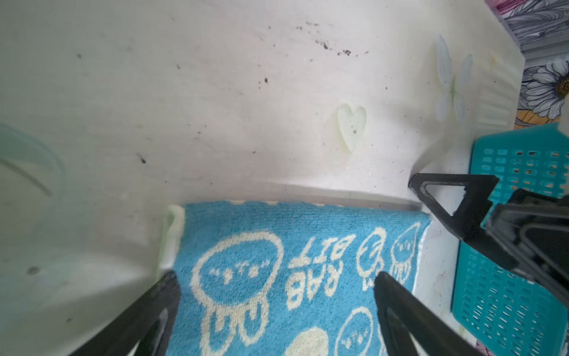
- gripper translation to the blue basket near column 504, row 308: 304 millimetres to the right / 184 millimetres down / 97 millimetres forward.
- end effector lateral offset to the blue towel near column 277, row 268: 1 millimetre to the right.
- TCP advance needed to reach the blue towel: 23 millimetres.
